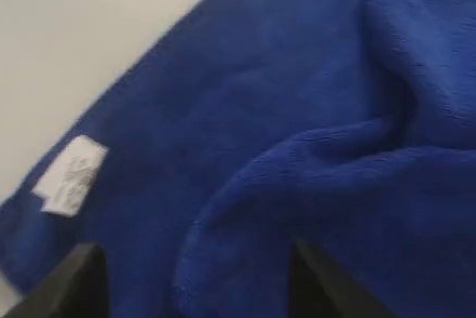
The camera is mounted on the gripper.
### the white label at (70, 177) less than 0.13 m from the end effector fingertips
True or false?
true

